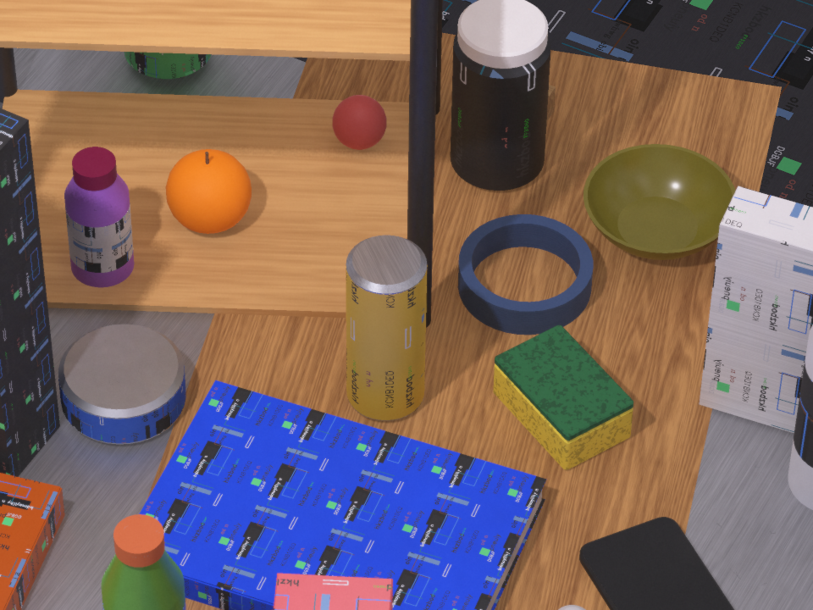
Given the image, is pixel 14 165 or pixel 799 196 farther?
pixel 799 196

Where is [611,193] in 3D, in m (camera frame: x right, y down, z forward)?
(0.148, -0.080, 2.347)

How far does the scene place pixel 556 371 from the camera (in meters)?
2.196

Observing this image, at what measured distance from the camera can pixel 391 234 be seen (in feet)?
7.632

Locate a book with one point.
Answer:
[334,507]

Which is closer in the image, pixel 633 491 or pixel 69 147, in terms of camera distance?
pixel 633 491

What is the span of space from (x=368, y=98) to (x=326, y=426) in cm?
29.7

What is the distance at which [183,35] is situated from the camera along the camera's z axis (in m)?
2.104

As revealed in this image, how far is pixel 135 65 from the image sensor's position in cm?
243.7

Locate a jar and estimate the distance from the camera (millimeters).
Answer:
(500, 94), 2287 millimeters

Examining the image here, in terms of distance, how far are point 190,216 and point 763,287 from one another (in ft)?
1.387

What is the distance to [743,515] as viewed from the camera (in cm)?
216.1

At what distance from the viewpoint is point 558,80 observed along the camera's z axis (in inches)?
96.27

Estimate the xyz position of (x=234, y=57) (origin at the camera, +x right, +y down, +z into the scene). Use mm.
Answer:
(-130, -187, 2460)

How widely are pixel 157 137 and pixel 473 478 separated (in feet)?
1.332

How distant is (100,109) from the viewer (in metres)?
2.411

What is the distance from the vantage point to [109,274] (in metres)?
2.280

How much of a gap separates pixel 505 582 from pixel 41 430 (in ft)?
1.079
